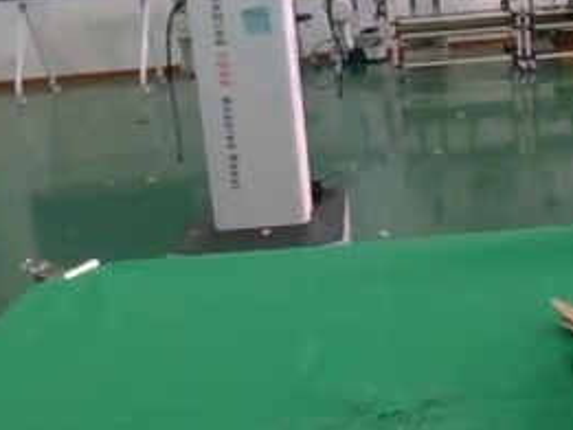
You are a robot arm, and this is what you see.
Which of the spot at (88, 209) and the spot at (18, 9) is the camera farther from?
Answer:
the spot at (18, 9)
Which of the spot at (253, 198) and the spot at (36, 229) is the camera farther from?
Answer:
the spot at (36, 229)
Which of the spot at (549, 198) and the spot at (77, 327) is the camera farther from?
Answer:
the spot at (549, 198)
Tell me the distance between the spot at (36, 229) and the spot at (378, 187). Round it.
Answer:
1.4 m
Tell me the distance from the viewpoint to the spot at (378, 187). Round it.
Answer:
3.7 m
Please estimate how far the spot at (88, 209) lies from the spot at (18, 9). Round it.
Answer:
3.6 m
